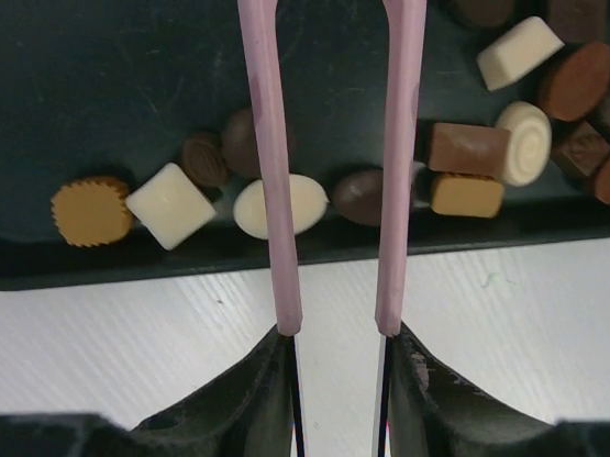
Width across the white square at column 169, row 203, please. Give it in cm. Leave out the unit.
2.7
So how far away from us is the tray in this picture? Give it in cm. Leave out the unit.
19.1
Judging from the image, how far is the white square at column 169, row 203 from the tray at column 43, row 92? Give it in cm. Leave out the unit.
6.7
